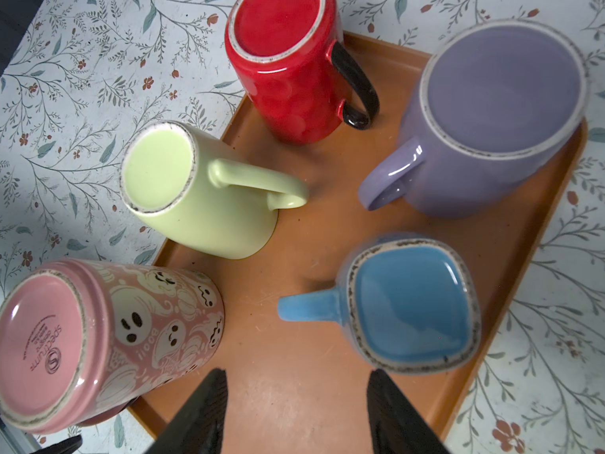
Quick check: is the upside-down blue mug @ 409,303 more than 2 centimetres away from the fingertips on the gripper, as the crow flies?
Yes.
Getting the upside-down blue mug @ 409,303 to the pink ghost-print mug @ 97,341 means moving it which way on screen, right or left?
Left.
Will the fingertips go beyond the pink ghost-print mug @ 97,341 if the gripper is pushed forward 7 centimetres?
Yes.
